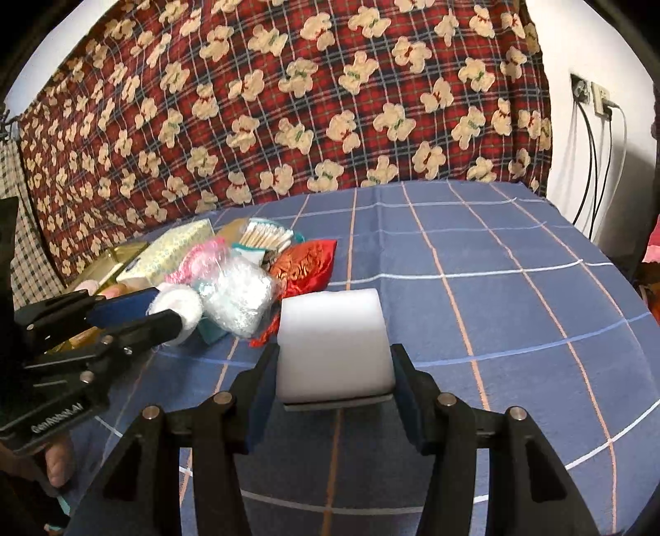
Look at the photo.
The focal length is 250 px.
Prompt: What's the z-distance of the red embroidered pouch at pixel (x=305, y=264) from the camera?
Options: 21.9cm | 60.1cm | 36.3cm
Response: 21.9cm

Prompt: What's the z-distance of point (x=512, y=466) from the camera?
Options: 4.2cm | 15.3cm | 8.0cm | 29.3cm
Response: 4.2cm

Prompt: What's the z-distance of point (x=298, y=396) from the camera?
Options: 14.4cm | 7.2cm | 10.2cm
Response: 10.2cm

Prompt: What's the z-distance of point (x=357, y=252) from the camera?
Options: 49.7cm | 165.6cm | 90.7cm | 27.2cm
Response: 27.2cm

Prompt: What's the z-distance of point (x=287, y=221) from the camera?
Options: 25.1cm | 16.5cm | 58.1cm | 38.2cm
Response: 38.2cm

Prompt: What's the z-distance of point (x=395, y=478) from the camera?
Options: 9.7cm | 15.0cm
Response: 9.7cm

Prompt: What's farther from the viewpoint: point (x=455, y=227) or point (x=152, y=160)?
Options: point (x=455, y=227) | point (x=152, y=160)
Response: point (x=152, y=160)

